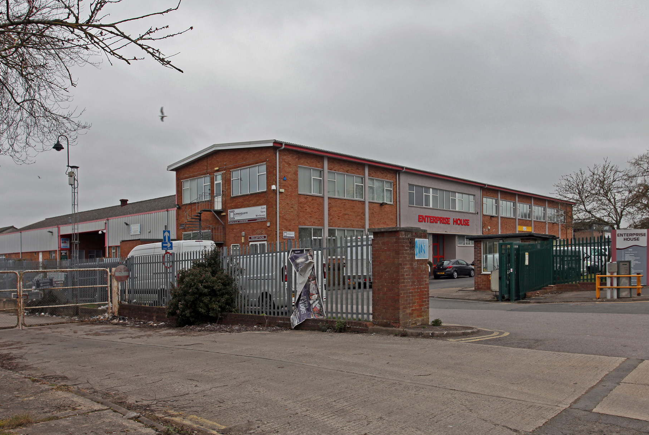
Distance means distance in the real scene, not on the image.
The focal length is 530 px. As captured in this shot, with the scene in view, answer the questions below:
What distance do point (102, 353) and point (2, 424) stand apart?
4.66m

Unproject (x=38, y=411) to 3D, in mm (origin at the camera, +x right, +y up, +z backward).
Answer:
(-3040, -2061, -5570)

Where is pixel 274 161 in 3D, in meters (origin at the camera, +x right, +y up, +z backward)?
(-2.99, 3.35, -31.54)

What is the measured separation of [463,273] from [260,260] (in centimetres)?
2798

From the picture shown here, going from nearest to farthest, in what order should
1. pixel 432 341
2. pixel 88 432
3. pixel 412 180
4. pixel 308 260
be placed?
pixel 88 432, pixel 432 341, pixel 308 260, pixel 412 180

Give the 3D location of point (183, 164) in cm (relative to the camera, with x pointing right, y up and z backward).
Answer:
(-1010, 378, -3760)

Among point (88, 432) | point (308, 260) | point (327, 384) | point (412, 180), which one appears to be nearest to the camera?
point (88, 432)

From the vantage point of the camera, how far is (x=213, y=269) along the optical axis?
13710 millimetres

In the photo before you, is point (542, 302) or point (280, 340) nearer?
point (280, 340)

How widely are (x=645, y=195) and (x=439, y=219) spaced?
15.4m

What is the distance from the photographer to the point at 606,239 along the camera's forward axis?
20.1 meters

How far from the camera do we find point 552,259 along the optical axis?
2108 cm

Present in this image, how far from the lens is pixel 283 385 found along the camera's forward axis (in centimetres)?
644

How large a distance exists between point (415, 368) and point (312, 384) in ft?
5.11

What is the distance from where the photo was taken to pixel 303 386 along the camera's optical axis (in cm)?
634

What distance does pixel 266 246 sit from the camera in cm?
1252

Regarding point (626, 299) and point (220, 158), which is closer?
point (626, 299)

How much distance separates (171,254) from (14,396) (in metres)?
9.17

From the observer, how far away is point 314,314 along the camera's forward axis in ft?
37.6

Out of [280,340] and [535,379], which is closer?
[535,379]

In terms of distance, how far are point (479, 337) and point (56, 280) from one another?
1671 centimetres

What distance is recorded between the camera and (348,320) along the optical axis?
35.5 feet

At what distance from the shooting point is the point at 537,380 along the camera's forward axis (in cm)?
639
